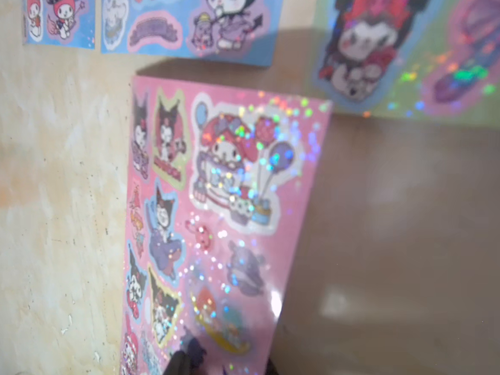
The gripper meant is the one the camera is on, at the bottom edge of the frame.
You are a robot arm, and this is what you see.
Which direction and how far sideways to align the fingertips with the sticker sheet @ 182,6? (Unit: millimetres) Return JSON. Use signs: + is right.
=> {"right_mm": -12}
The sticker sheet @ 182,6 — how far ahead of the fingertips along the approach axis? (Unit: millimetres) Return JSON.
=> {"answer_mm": 41}
